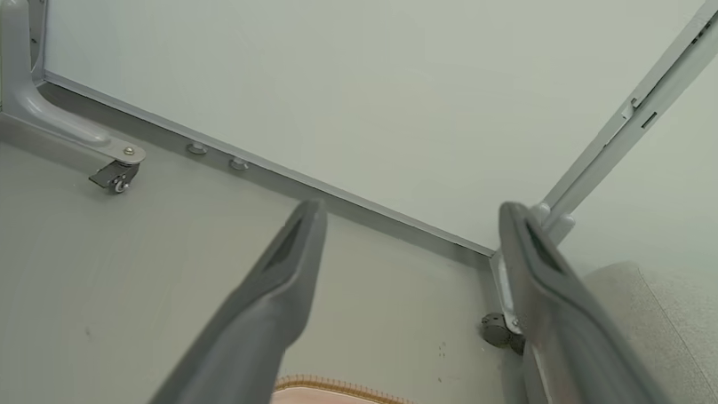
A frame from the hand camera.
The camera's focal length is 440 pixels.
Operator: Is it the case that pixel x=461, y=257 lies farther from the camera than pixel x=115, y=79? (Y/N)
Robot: Y
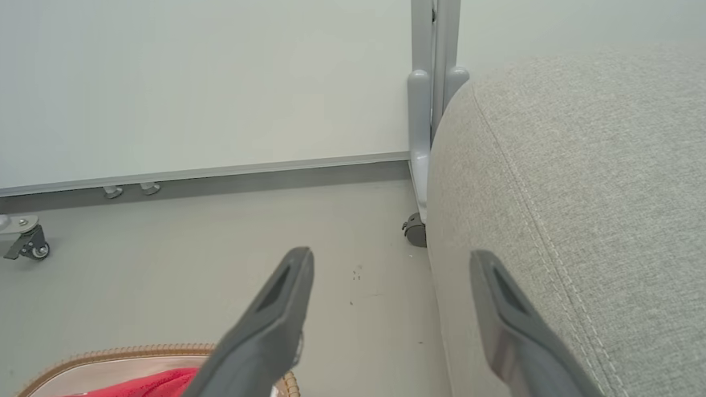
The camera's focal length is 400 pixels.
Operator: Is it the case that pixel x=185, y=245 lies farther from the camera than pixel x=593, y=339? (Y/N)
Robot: Y
